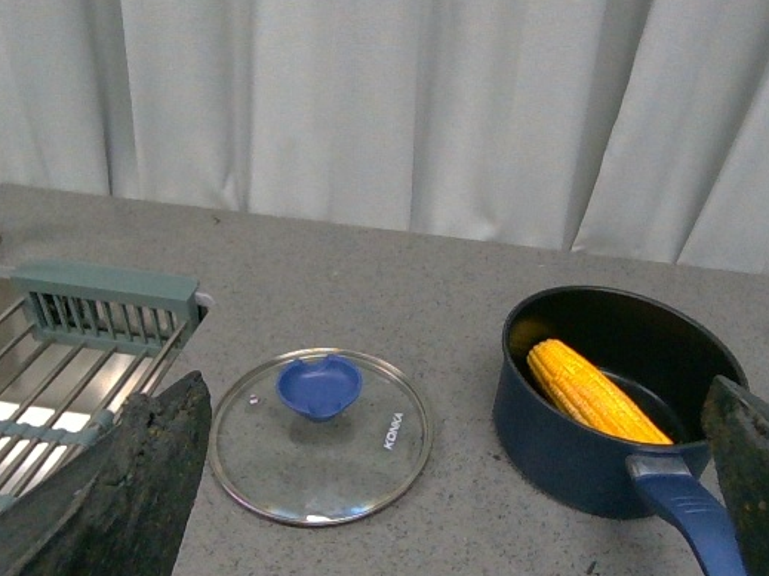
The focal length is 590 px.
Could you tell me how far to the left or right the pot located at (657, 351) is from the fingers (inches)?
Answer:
That's 7.9 in right.
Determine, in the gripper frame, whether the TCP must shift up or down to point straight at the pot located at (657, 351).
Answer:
It's down in the gripper's frame.
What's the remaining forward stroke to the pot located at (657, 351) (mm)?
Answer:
Approx. 311 mm.
